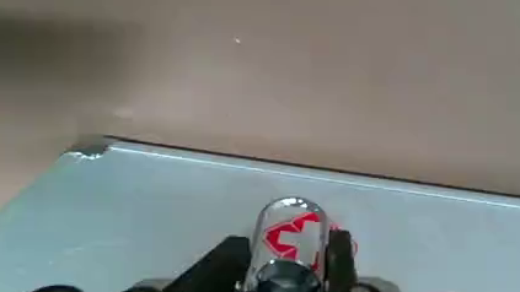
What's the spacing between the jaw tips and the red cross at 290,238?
0.3 inches

